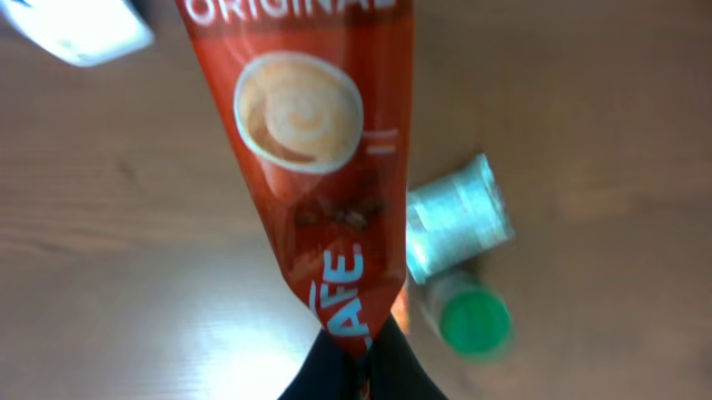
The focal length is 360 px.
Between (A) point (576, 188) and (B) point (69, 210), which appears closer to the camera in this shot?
(B) point (69, 210)

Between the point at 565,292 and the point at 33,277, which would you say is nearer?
the point at 33,277

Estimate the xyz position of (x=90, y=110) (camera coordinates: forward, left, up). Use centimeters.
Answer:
(37.9, 27.8, 9.3)

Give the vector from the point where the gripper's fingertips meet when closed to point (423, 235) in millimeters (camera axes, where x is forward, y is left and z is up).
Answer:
(296, -77, -5)

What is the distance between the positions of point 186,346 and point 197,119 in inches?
9.75

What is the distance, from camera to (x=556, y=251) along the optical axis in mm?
432

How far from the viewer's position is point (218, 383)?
39.6 centimetres

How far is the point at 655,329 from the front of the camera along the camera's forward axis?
0.446m

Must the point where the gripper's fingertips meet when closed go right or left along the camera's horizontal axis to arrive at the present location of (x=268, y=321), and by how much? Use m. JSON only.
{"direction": "left", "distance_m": 0.093}

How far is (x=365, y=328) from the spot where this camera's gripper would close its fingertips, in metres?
0.024

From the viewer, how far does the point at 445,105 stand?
41.6 centimetres

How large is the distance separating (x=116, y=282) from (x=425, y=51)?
0.426m

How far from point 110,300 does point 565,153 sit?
1.783 ft

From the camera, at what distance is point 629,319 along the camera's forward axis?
0.443 meters

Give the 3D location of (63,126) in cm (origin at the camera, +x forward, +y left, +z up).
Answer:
(37.7, 30.5, 7.6)

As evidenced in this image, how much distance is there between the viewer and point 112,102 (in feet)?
1.251

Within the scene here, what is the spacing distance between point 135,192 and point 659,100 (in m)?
0.627

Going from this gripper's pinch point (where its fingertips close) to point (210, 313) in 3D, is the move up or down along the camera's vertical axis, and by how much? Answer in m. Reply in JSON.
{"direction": "down", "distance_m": 0.092}

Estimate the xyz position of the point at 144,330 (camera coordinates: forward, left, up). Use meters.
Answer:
(0.387, 0.226, -0.143)

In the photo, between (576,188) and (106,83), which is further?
(576,188)

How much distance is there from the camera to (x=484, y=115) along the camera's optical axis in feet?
1.382

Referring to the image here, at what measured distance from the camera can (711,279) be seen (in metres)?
0.453

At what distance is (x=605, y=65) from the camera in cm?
43.5

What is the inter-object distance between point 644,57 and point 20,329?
0.776 metres

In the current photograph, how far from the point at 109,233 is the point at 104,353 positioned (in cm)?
12.9
